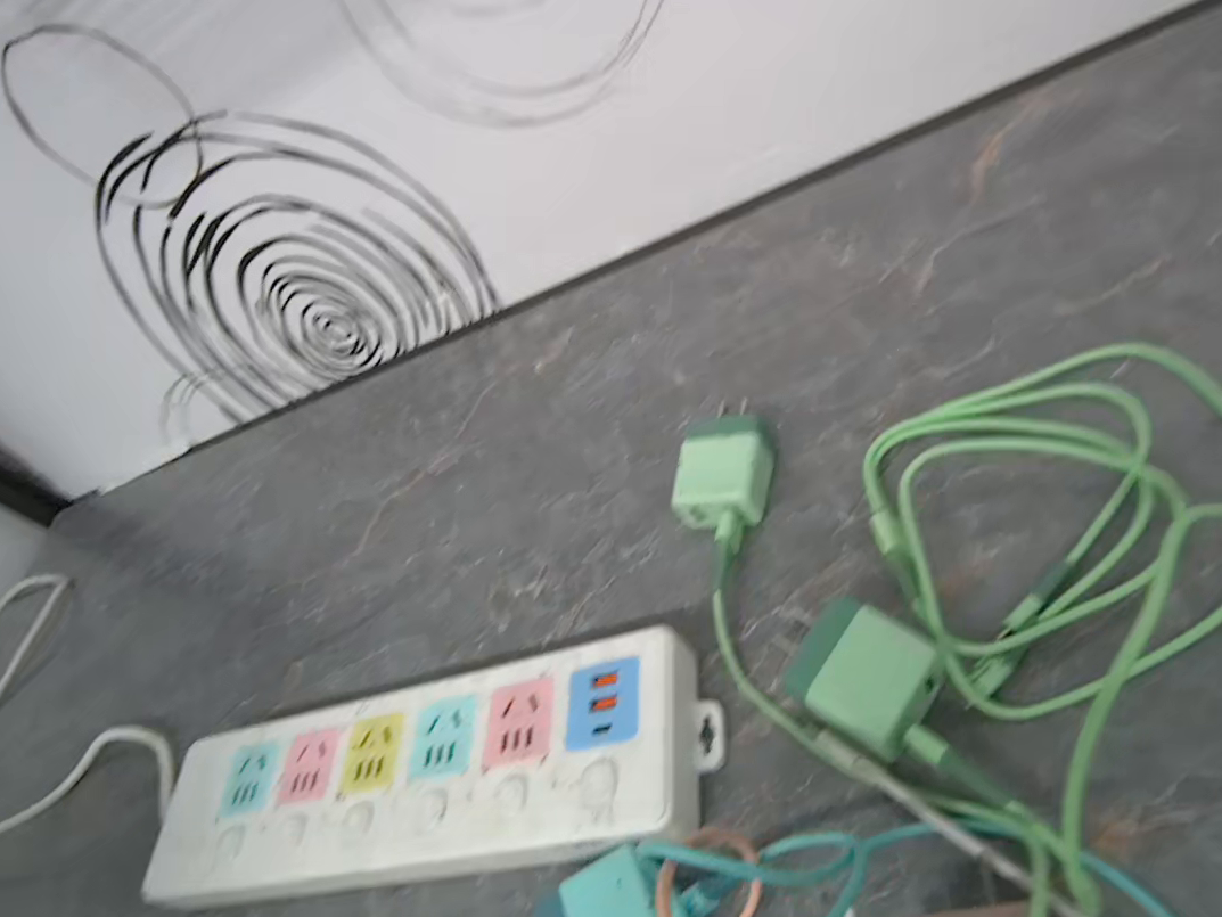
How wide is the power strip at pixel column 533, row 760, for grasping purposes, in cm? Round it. About 9 centimetres
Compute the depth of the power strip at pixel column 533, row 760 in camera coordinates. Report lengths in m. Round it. About 0.32 metres
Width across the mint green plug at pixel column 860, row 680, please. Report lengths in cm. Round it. About 5 centimetres
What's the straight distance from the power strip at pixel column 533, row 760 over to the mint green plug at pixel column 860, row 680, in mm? About 138 millimetres
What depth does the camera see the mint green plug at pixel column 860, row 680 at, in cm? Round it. About 27 centimetres
